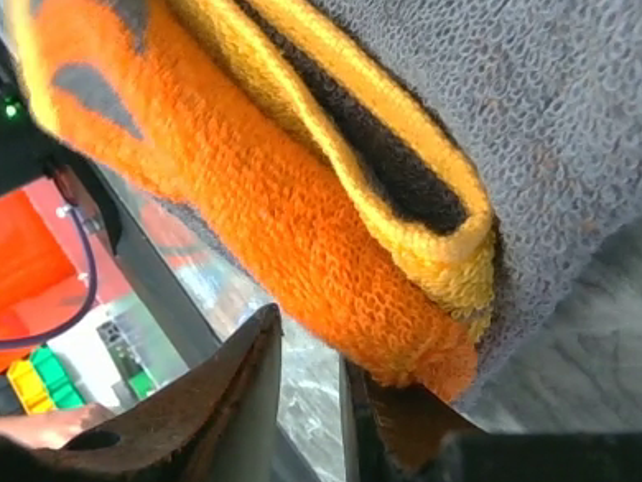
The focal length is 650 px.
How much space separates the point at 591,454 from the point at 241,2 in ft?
0.323

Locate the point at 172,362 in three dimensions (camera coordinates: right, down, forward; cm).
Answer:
(-12.5, 10.2, 54.5)

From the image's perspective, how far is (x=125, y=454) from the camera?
0.224ft

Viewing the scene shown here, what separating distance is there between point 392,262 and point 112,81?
0.217 ft

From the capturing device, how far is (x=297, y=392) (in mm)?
272

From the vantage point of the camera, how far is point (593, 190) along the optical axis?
0.075 metres

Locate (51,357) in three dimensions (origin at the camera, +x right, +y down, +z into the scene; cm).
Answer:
(-90.3, 39.3, 217.9)

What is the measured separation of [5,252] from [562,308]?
117.2 cm

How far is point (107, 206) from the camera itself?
0.402m

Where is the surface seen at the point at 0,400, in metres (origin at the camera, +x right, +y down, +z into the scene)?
(-1.075, 0.536, 2.177)

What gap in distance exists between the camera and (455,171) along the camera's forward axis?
0.093 m

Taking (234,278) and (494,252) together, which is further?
(234,278)

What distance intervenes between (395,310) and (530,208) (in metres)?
0.027

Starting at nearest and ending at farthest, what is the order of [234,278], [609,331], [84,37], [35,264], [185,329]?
[609,331]
[84,37]
[234,278]
[185,329]
[35,264]

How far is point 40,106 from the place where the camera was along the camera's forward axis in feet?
0.499

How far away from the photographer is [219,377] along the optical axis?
3.96 inches

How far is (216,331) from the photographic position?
34.4 centimetres

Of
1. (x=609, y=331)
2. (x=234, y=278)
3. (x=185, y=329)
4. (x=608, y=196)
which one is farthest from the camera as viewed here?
(x=185, y=329)

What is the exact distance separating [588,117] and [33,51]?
4.86 inches

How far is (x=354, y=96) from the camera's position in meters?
0.102

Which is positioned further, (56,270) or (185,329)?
(56,270)

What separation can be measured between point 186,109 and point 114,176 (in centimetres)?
26.5

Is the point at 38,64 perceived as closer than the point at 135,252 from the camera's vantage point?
Yes
